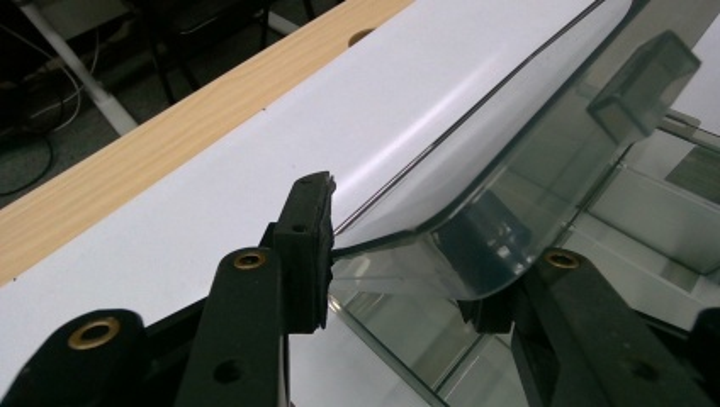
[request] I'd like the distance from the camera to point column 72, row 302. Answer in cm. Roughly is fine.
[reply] 21
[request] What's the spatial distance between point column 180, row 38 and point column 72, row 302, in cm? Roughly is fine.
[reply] 83
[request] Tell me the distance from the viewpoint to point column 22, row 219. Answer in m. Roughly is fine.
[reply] 0.28
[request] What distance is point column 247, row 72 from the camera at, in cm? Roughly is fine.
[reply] 36
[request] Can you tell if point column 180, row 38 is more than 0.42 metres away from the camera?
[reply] yep
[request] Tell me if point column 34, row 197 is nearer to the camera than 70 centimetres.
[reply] yep
